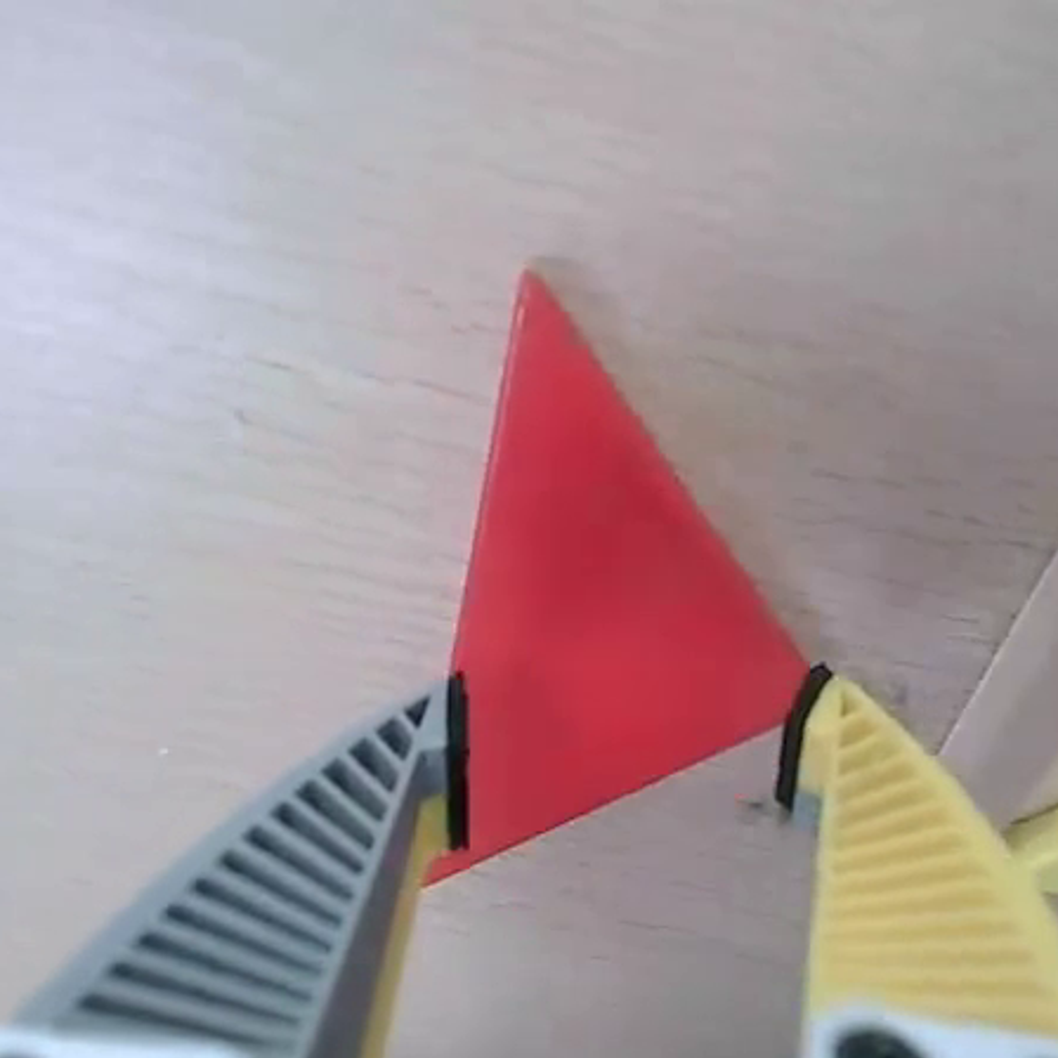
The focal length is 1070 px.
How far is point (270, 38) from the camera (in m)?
0.109
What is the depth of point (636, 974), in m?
0.190
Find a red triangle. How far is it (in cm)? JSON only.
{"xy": [593, 593], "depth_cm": 14.3}
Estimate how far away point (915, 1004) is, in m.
0.082
